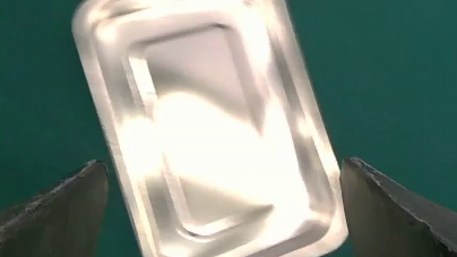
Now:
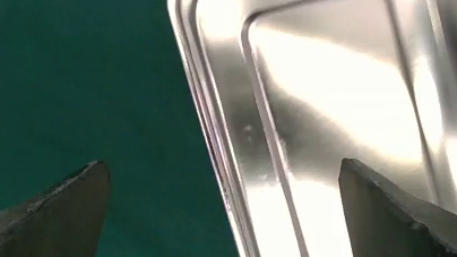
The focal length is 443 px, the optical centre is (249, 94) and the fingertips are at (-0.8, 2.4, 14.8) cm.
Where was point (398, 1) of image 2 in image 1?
[237, 39]
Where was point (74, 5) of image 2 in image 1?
[0, 34]
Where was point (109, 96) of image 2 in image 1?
[24, 101]
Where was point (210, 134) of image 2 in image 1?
[107, 125]
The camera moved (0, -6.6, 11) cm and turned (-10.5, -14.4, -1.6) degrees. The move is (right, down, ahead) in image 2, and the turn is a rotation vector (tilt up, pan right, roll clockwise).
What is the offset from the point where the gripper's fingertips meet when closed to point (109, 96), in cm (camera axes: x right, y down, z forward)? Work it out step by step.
Match in image 1: (24, 101)
Lens distortion: small
Without the rotation = (24, 101) rotated by (10.5, 14.4, 1.6) degrees = (150, 17)
Disparity in y = 17 - 96 = -79 px
Pixels from centre = 17 - 94 = -77 px
Depth = (focal length × move down - pixels from centre × move ahead) / disparity = (443 × (-6.6) - (-77) × 11) / (-79) = (-2923.8 - (-847)) / (-79) = -2076.8 / (-79) = 26.3 cm
Right of the camera = (x - centre x) × depth / focal length = (109 - 249) × 26.3 / 443 = -8.3 cm
Down from the camera = (y - centre y) × depth / focal length = (96 - 94) × 26.3 / 443 = 0.1 cm
Offset = (right, down, depth) - fingertips = (-8.3, 0.1, 26.3) - (-0.8, 2.4, 14.8) = (-7.5, -2.3, 11.5) cm
Between the fingers? no
